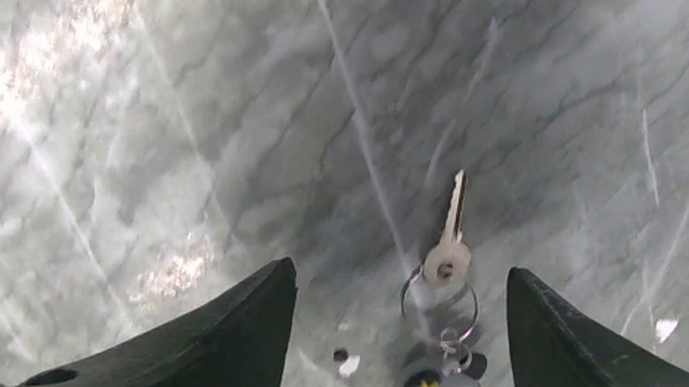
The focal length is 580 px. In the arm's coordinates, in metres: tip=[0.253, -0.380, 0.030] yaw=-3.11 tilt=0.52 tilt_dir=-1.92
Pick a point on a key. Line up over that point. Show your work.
Key: pixel (447, 260)
Spot straight below the gripper: (392, 250)
Offset right in the image ≈ 0.017 m
Offset up in the image ≈ -0.006 m
Image right, in the arm's axes = (cos(yaw), sin(yaw)) = (cos(-3.11), sin(-3.11)) = (-1.000, -0.032)
Image up, in the arm's axes = (-sin(yaw), cos(yaw)) = (0.032, -1.000)
Move = offset right × image right + offset up × image up = 0.017 × (-1.000, -0.032) + (-0.006) × (0.032, -1.000) = (-0.017, 0.005) m
Goal = tip + move = (0.253, -0.380) + (-0.017, 0.005) = (0.236, -0.375) m
Length of the move = √((-0.017)² + 0.005²) = 0.018 m
Lined up before moving (within 0.02 m)? 0.018 < 0.02, so yes
